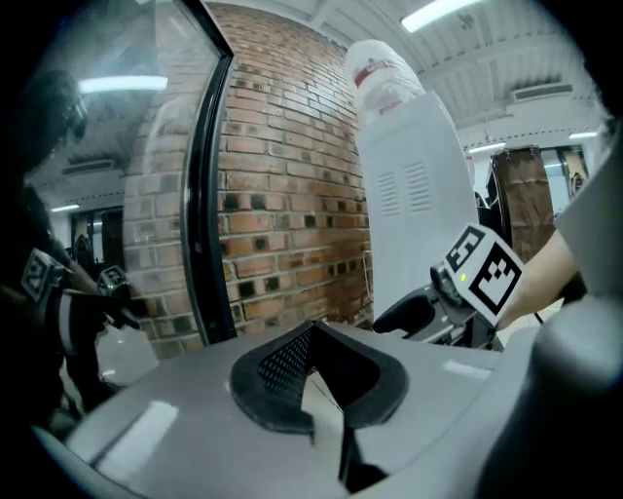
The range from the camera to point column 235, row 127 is 0.342 metres.
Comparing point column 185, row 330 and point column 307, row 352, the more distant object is point column 185, row 330.
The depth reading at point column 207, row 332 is 0.180 metres.
